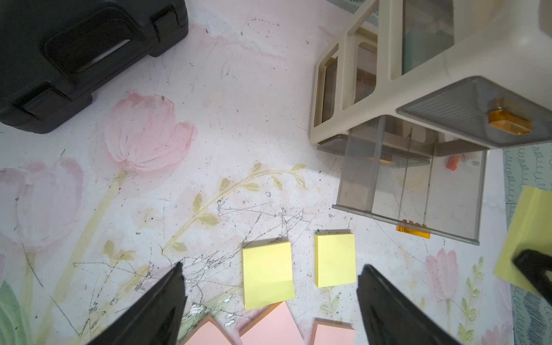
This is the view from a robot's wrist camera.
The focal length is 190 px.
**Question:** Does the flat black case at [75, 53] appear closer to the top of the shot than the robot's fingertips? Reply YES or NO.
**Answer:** YES

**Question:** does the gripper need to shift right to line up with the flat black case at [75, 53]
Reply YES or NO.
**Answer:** NO

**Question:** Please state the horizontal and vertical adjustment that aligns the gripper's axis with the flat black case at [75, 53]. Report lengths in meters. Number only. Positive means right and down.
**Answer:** (-0.23, -0.10)

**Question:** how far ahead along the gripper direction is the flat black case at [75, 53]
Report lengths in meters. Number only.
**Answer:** 0.20

